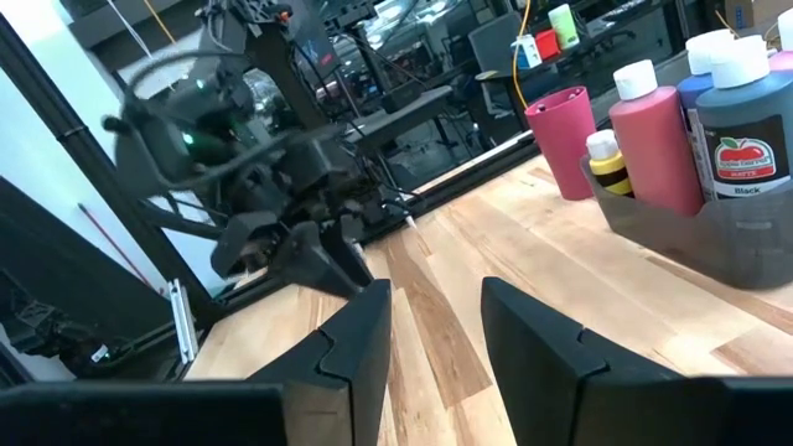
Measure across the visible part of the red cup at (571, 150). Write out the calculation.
Actual size ≈ 14.3 cm
Opposite edges: (553, 94), (587, 197)
Apparent size = √((587 - 553)² + (197 - 94)²) = 108 px
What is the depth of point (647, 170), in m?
0.337
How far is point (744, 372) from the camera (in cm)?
24.4
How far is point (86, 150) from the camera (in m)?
0.639
